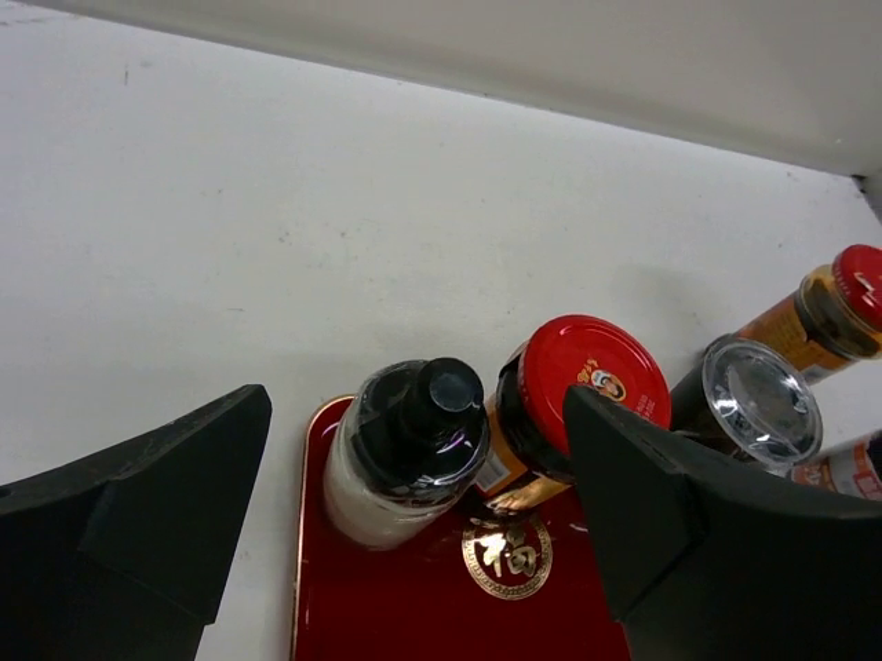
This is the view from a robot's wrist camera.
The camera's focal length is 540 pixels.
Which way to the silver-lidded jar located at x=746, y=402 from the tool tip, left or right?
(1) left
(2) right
2
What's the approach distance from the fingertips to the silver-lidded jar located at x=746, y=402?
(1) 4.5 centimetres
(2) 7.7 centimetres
1
